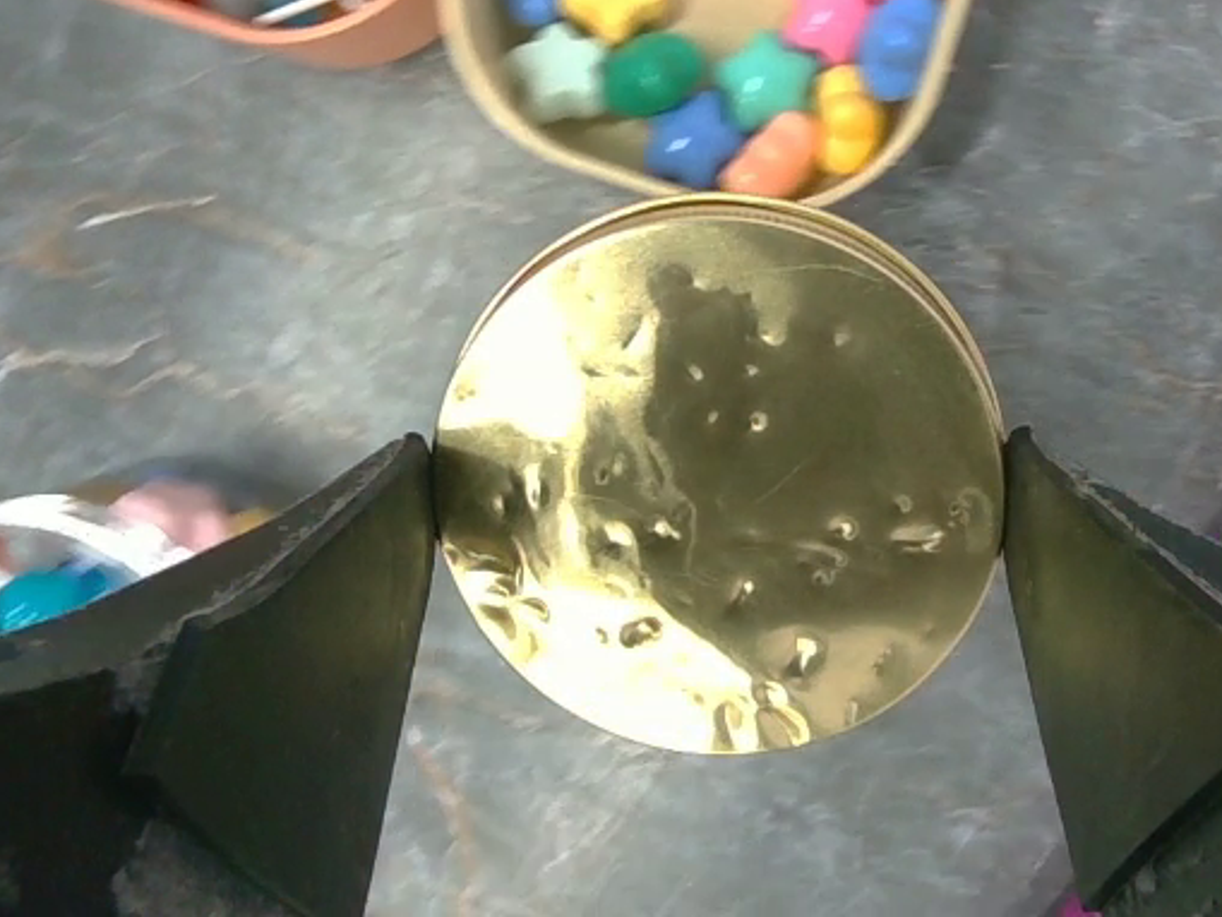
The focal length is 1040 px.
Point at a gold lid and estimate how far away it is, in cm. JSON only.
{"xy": [721, 418], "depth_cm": 14.1}
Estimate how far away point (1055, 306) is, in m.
0.251
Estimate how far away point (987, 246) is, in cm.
25.0
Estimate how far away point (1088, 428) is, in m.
0.253
